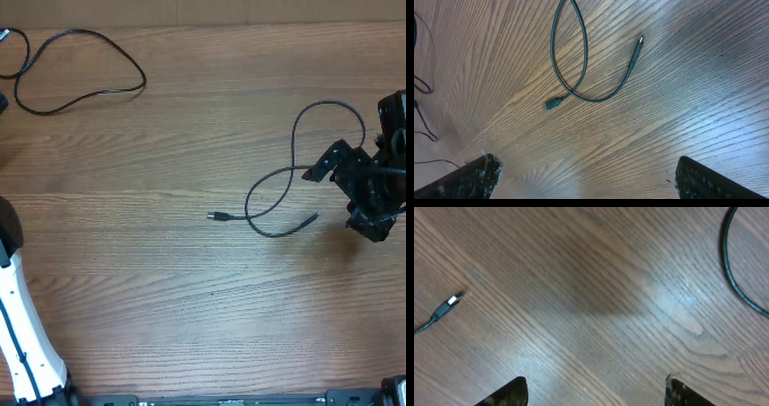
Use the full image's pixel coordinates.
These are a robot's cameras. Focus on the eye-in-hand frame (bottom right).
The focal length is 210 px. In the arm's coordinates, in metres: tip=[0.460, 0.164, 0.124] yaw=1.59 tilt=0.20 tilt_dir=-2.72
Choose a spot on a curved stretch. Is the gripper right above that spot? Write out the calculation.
Curved stretch: pixel (734, 285)
Where the gripper would land: (607, 314)
Error right in the image ≈ 0.122 m
Error up in the image ≈ 0.035 m
Image right, in the arm's axes = (cos(yaw), sin(yaw)) = (cos(1.59), sin(1.59)) = (-0.019, 1.000)
Image up, in the arm's axes = (-sin(yaw), cos(yaw)) = (-1.000, -0.019)
Move = error right * image right + error up * image up = 0.122 * (-0.019, 1.000) + 0.035 * (-1.000, -0.019) = (-0.037, 0.121) m
Target = tip + move = (0.460, 0.164) + (-0.037, 0.121) = (0.423, 0.285) m
Distance to move = sqrt((-0.037)^2 + 0.121^2) = 0.127 m
Lined up (within 0.02 m)? 0.127 >= 0.02, so no
